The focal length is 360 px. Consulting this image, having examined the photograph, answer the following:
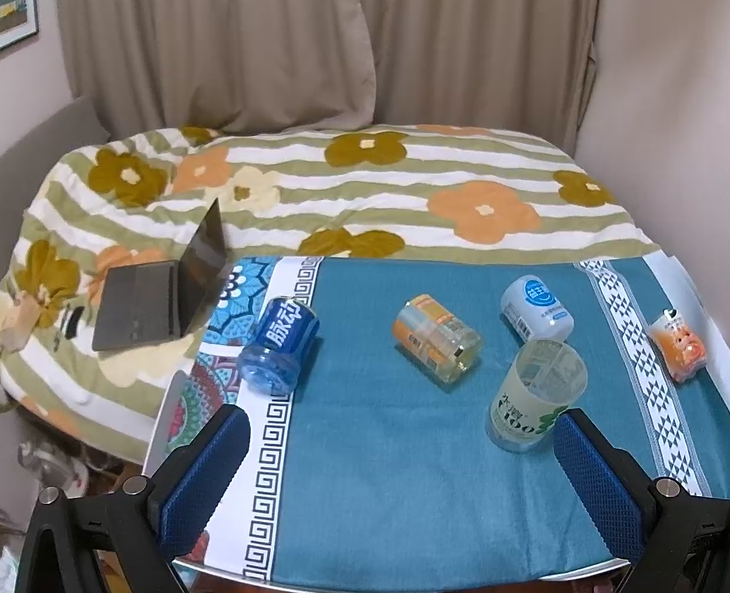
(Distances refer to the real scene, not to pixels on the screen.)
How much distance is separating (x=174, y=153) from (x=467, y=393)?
138.0 centimetres

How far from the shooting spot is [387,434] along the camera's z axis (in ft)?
1.089

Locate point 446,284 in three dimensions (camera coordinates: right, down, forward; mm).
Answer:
(106, -16, 466)

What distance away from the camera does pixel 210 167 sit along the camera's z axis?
3.654 ft

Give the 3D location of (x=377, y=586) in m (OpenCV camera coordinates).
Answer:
(0.003, 0.240, 0.230)

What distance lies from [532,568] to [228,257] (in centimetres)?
83.2

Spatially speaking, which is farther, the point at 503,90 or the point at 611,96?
the point at 503,90

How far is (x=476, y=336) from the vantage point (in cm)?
34.3

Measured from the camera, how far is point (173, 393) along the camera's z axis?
337 mm

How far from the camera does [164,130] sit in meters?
1.229

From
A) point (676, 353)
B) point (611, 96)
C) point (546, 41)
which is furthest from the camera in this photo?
point (546, 41)

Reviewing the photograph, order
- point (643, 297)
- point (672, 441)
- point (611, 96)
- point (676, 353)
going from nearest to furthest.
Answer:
point (672, 441), point (676, 353), point (643, 297), point (611, 96)

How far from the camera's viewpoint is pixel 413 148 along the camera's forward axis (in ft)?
3.582

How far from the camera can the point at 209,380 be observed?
37.8 cm

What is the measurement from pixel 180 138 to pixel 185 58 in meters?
0.342

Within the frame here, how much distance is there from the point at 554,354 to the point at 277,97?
4.580 ft

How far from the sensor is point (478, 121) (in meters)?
1.376

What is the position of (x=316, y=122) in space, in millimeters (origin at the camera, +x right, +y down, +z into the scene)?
(-205, -693, 1325)

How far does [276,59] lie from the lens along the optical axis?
3.715 ft

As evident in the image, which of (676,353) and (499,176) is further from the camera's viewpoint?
(499,176)

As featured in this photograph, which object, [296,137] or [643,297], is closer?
[643,297]

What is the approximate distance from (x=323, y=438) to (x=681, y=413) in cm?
42.5

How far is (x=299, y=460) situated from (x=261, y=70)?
1.379 m
